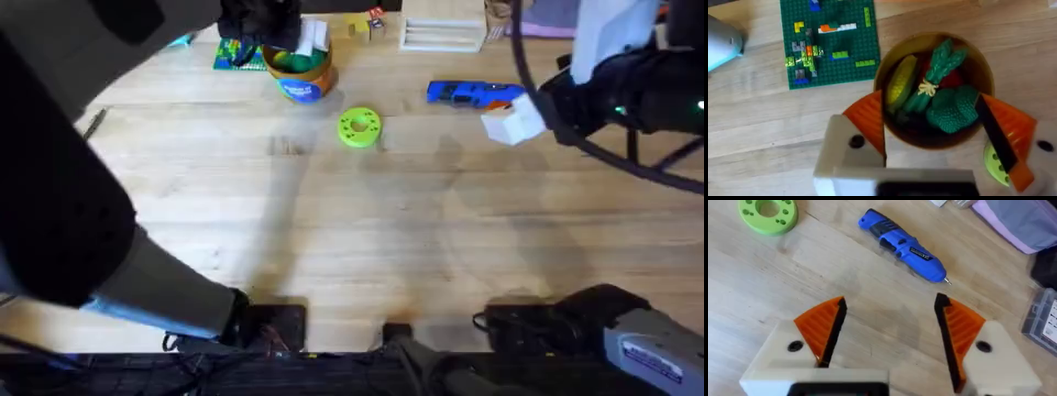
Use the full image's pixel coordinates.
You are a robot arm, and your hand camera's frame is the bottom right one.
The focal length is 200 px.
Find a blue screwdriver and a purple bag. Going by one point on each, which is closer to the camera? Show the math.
Blue screwdriver: at (902, 246), depth: about 39.4 cm
Purple bag: at (1021, 222), depth: about 46.0 cm
Depths: 39.4 < 46.0
Answer: blue screwdriver
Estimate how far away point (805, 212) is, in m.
0.39
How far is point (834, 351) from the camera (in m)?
0.38
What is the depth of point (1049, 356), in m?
0.52
